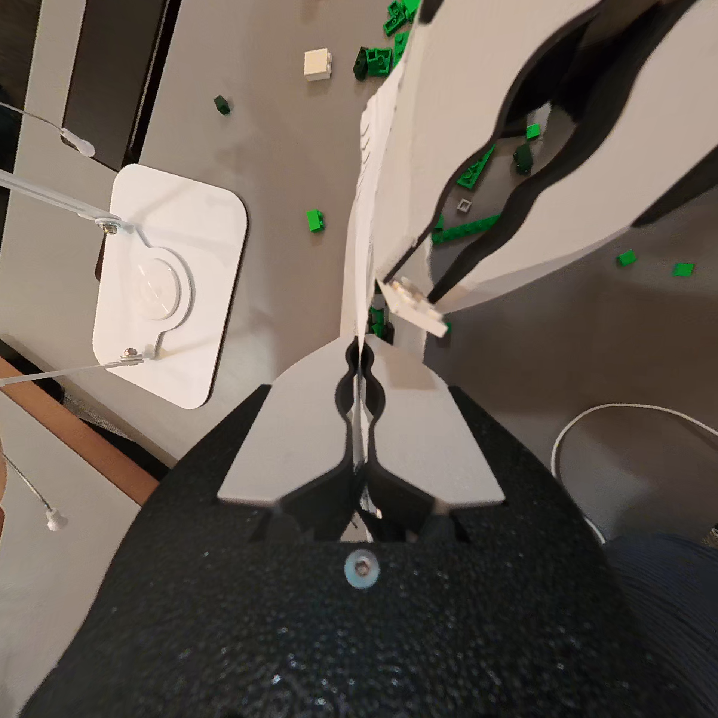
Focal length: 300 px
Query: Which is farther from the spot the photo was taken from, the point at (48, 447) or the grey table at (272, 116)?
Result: the point at (48, 447)
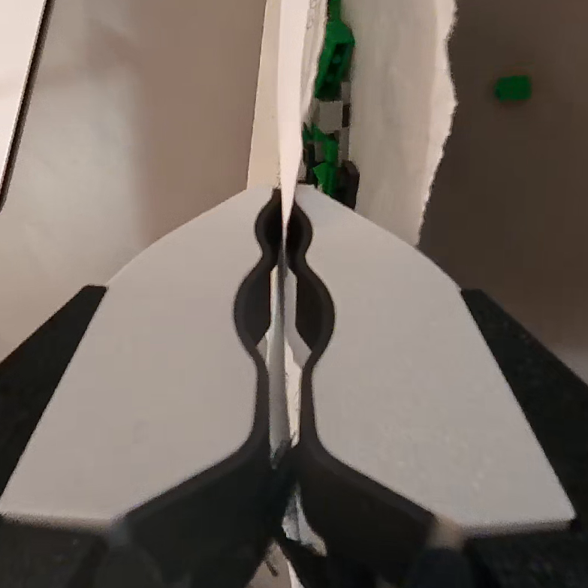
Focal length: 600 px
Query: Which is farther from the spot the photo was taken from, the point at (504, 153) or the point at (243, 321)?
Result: the point at (504, 153)
